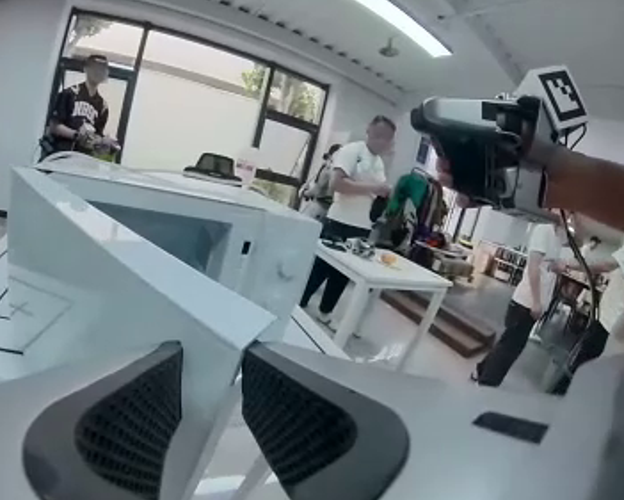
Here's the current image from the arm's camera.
Checking: how far is the surface at column 454, row 225 from the surface at column 150, row 68? Just about 6.75m.
Distance, the surface at column 344, row 18 to the surface at column 205, row 29? Approximately 1.62m.
What's the distance from my viewpoint to the surface at column 205, row 29? The depth is 2.36m.
